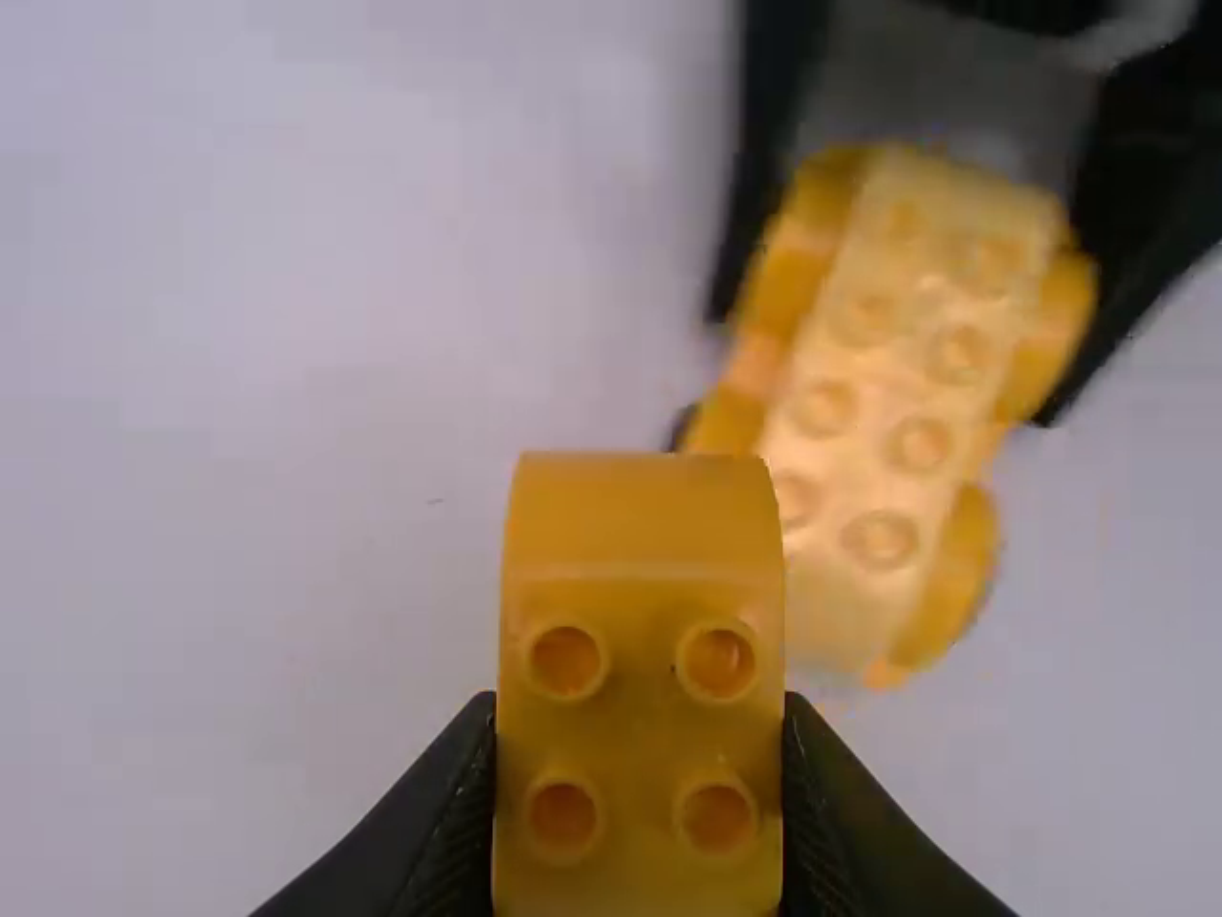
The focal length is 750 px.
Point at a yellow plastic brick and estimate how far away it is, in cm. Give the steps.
Position in the image: (642, 577)
Edge pixels: (498, 683), (781, 689)
Size in pixels = √((781 − 498)² + (689 − 683)²) = 283 px
Real size ≈ 3.1 cm
Distance = focal length × real size ÷ size in pixels = 750 × 3.1 ÷ 283 = 8.2 cm
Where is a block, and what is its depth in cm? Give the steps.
Position in the image: (913, 314)
Edge pixels: (732, 356), (991, 454)
Size in pixels = √((991 − 732)² + (454 − 356)²) = 277 px
Real size ≈ 4.7 cm
Distance = focal length × real size ÷ size in pixels = 750 × 4.7 ÷ 277 = 12.7 cm
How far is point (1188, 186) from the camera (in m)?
0.118
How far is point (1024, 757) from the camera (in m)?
0.148
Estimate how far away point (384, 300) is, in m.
0.169
